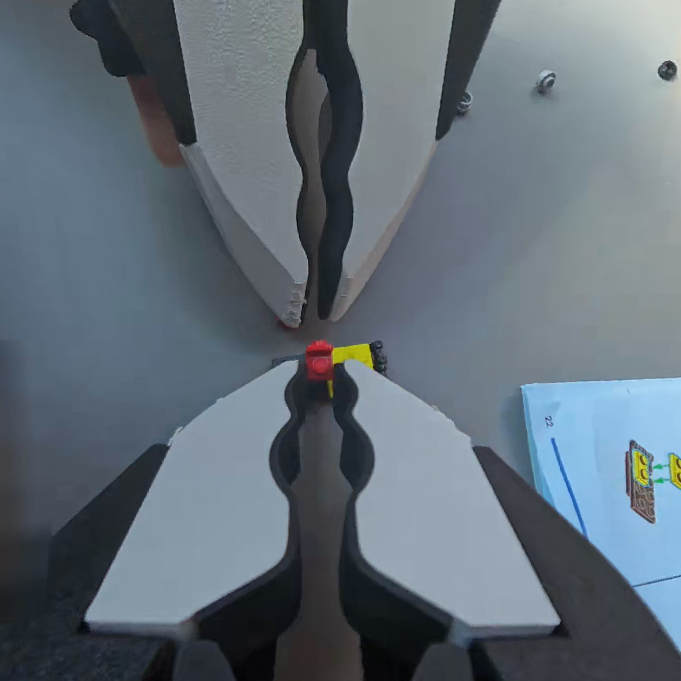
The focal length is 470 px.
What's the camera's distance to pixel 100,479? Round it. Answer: 5 inches.
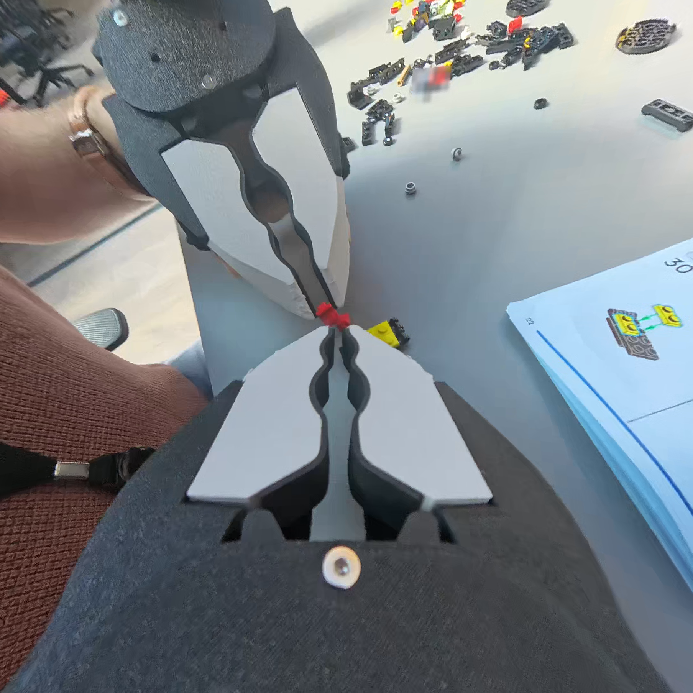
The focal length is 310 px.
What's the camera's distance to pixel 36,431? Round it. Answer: 6 inches.
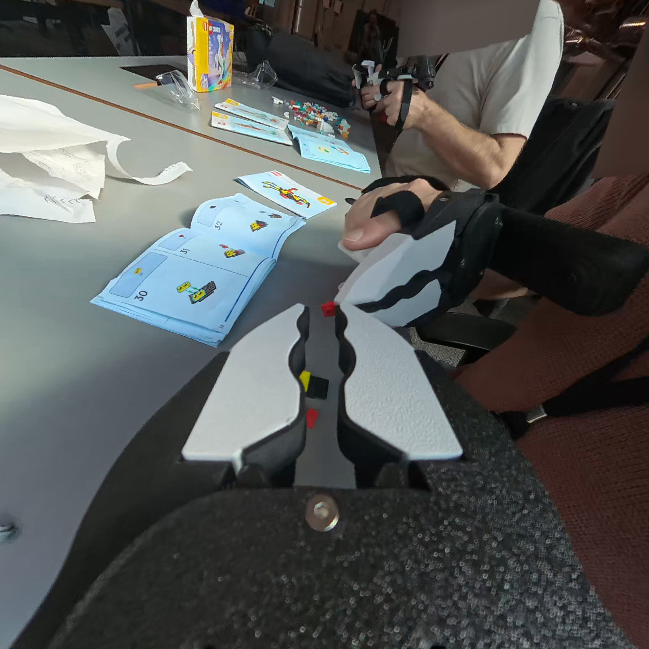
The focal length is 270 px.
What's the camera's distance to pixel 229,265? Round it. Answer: 10 inches.
